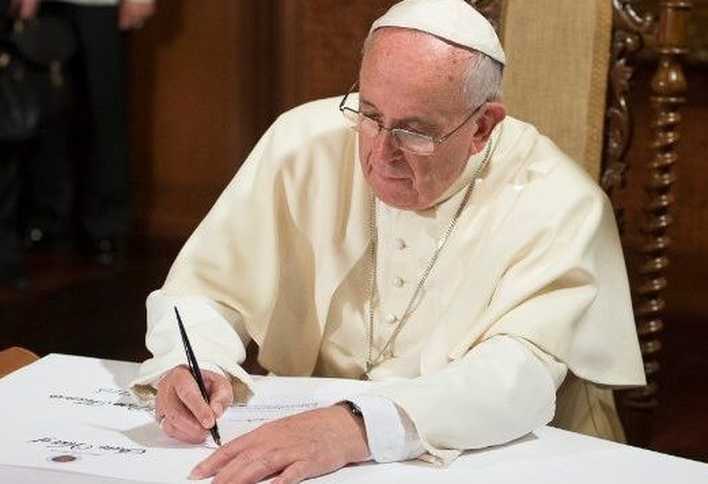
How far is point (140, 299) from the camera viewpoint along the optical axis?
37.3 feet

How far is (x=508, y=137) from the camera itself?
5.21 m

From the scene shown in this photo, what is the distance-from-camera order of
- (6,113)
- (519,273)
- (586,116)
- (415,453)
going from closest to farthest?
(415,453), (519,273), (586,116), (6,113)

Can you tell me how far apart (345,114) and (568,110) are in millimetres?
1414

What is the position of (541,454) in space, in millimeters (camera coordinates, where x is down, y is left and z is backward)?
(279, -246, -4060)

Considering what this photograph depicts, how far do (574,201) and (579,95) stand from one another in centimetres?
110

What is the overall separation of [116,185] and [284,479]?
901 cm

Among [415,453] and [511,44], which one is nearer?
[415,453]

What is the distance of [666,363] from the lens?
1029 cm

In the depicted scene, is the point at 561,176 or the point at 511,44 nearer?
the point at 561,176

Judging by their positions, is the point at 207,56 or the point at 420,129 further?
the point at 207,56

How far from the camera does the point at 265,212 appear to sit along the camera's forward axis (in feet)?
17.1

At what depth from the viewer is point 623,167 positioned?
612 cm

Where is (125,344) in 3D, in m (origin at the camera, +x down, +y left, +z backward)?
(0.34, 0.75, -10.19)

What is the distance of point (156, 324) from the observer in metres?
4.71

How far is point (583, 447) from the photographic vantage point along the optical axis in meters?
4.09

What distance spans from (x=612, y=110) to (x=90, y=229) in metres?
6.69

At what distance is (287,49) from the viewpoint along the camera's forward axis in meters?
13.2

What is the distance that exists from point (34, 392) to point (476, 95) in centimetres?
79

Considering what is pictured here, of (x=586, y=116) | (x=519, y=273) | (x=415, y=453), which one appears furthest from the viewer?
(x=586, y=116)

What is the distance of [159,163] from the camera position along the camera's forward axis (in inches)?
541

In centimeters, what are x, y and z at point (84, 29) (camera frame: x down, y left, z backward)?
(-83, 105, -1209)

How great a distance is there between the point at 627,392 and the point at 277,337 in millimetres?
2020
